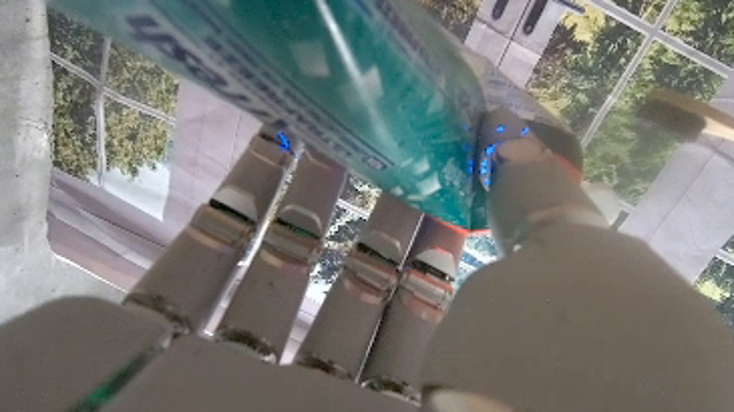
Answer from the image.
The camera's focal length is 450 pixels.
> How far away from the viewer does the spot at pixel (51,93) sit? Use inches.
31.9 in
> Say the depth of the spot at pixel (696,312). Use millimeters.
54 mm
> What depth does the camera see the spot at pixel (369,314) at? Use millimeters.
114 mm
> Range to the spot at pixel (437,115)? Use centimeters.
10.4 cm
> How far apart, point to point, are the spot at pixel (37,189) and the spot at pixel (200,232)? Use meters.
0.975 m
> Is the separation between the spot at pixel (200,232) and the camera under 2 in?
No
